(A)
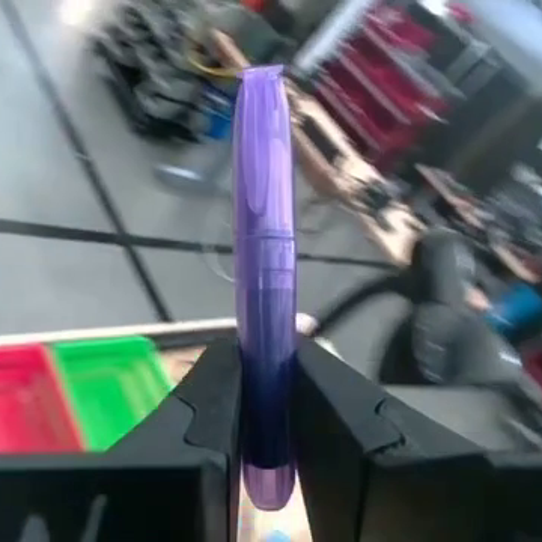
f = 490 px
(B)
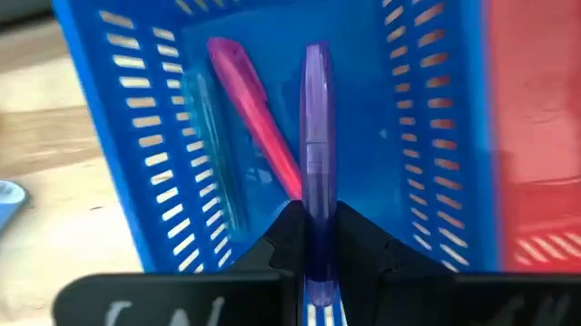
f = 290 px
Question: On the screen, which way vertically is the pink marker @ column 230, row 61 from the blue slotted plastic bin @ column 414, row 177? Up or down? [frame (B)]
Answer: up

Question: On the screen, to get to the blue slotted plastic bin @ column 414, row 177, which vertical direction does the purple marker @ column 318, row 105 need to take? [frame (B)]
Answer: down

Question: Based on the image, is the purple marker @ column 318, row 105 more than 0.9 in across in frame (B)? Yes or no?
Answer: no

